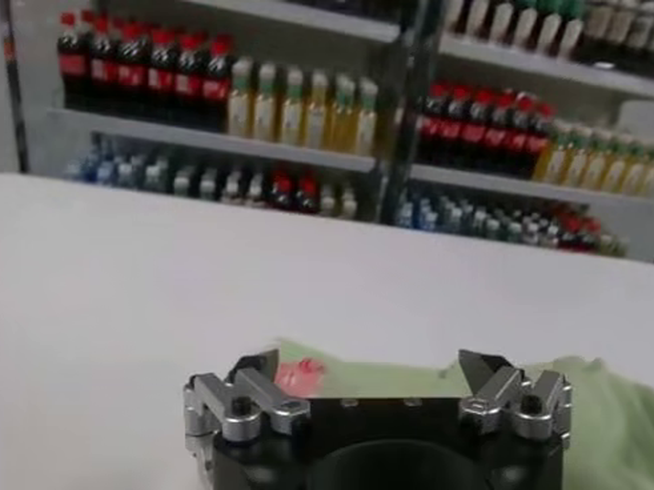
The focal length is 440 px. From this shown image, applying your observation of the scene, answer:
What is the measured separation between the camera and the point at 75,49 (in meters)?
1.15

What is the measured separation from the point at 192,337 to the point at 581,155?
4.596ft

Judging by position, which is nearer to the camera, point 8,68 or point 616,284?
point 616,284

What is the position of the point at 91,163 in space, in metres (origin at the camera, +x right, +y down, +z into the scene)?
(-0.717, -0.249, 1.368)

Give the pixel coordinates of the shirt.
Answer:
(598, 401)

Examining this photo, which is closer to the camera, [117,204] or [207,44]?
[117,204]

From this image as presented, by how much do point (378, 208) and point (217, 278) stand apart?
89.0 centimetres

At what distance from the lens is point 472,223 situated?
140.4 centimetres

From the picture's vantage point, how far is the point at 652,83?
1288 millimetres

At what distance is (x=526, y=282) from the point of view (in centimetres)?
53.9

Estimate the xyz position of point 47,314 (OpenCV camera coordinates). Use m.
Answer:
(-0.215, 0.054, 0.344)

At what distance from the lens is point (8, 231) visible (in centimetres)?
44.3

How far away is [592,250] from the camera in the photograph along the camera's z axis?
4.827ft

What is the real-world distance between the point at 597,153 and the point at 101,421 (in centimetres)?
152.7

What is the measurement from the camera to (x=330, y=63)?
1.48 meters

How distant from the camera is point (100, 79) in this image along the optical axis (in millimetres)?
1175

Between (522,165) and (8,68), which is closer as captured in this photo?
(8,68)

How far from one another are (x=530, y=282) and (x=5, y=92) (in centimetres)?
198.6
